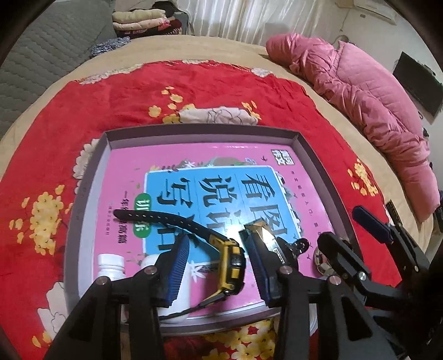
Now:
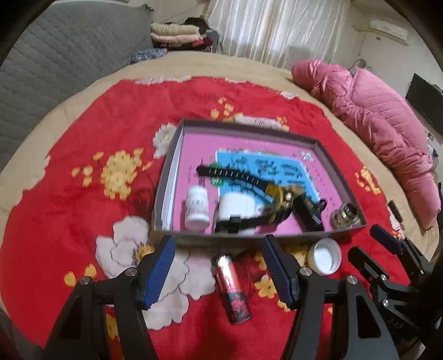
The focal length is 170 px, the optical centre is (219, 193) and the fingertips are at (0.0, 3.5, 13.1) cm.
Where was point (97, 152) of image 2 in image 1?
[24, 198]
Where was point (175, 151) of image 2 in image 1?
[92, 182]
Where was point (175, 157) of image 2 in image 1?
[92, 193]
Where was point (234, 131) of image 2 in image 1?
[176, 137]
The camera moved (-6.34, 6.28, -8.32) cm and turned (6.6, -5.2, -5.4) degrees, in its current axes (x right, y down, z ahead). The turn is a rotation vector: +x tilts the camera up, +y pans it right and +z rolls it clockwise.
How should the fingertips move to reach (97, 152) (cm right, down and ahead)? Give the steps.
Same point in image 1: (24, 198)
Lens distortion: noticeable, but triangulation still works here
With the camera's turn undone = (24, 198) rotated by (-6.6, 5.2, 5.4) degrees = (55, 200)
Shift in y = 200 − 152 = 48 px
Pixels from centre = 200 − 193 = 7 px
Depth = (focal length × move down − pixels from centre × move ahead) / shift = (170 × 6.28 − 7 × (-8.32)) / 48 = (1067.6 − (-58.24)) / 48 = 1125.84 / 48 = 23.5 cm
Right of the camera ≈ -21.3 cm
Down from the camera ≈ -7.2 cm
Offset = (right, down, depth) − fingertips = (-21.3, -7.2, 23.5) − (0.0, 3.5, 13.1) = (-21.3, -10.7, 10.4) cm
Would closing now pinch that exact spot? no
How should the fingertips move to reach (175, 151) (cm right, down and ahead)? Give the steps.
Same point in image 1: (92, 182)
Lens distortion: too large to triangulate
Depth ≈ 24.8 cm
Right of the camera ≈ -6.8 cm
Down from the camera ≈ -6.5 cm
Offset = (right, down, depth) − fingertips = (-6.8, -6.5, 24.8) − (0.0, 3.5, 13.1) = (-6.8, -10.0, 11.7) cm
Would closing now pinch that exact spot? no
